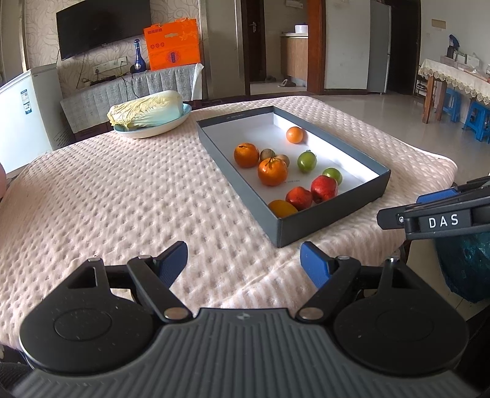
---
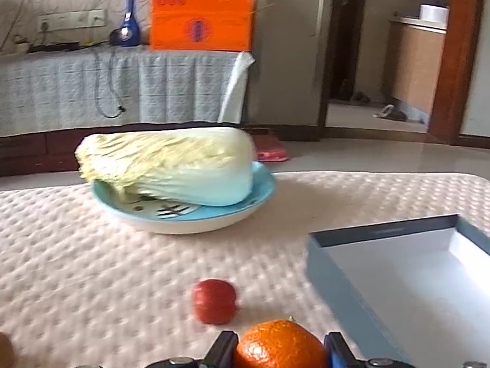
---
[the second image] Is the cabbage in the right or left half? left
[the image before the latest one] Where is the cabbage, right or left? left
